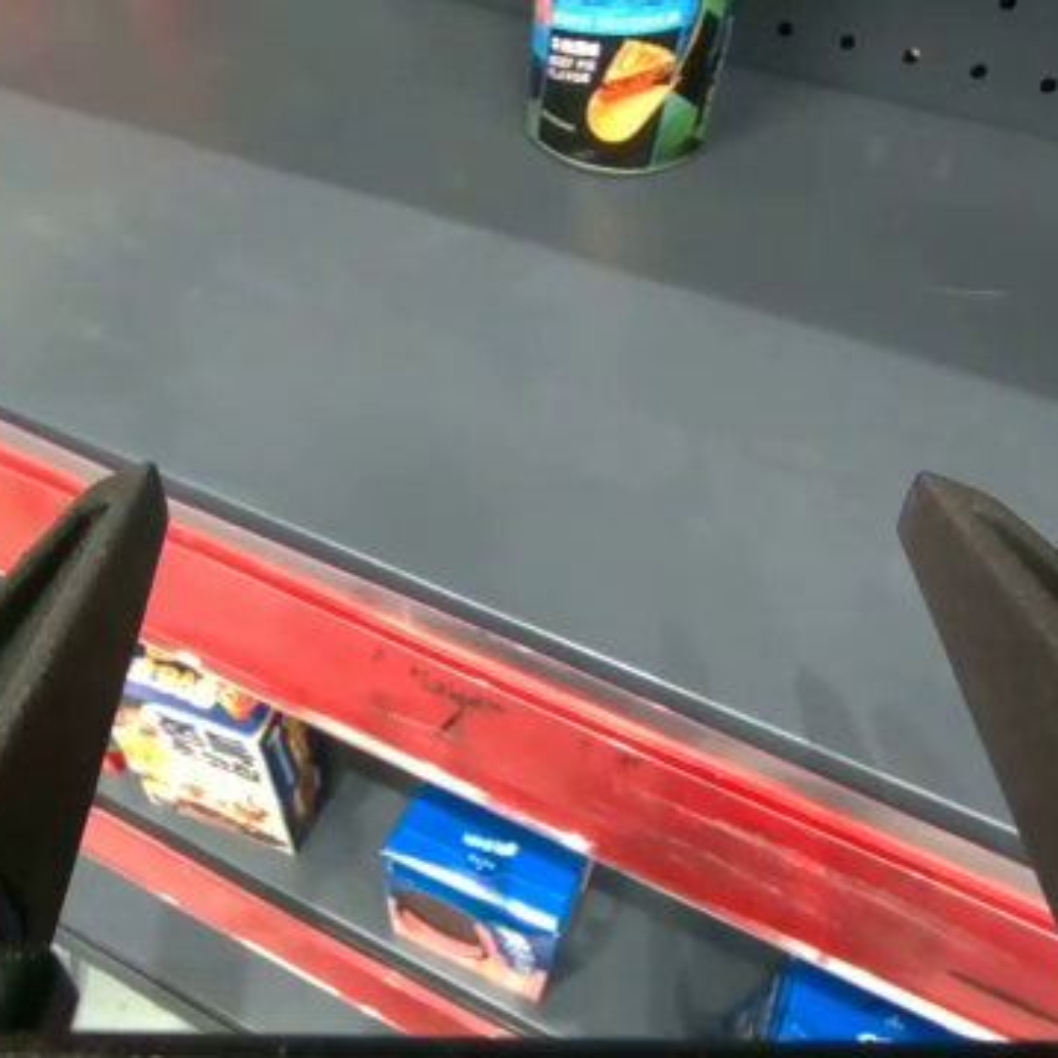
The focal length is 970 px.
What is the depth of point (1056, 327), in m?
0.34
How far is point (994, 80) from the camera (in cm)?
38.4
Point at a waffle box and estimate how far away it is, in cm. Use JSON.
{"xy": [486, 883], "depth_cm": 46.4}
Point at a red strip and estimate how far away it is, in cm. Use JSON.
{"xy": [689, 821], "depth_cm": 25.1}
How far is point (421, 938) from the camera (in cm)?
55.0
